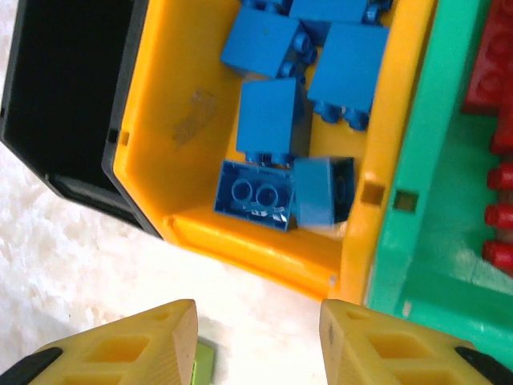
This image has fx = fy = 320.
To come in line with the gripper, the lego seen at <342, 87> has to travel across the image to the left.
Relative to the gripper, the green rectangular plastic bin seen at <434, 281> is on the right.
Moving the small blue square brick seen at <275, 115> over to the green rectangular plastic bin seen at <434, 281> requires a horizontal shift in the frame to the right.
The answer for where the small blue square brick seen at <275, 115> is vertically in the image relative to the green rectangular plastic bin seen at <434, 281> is up.
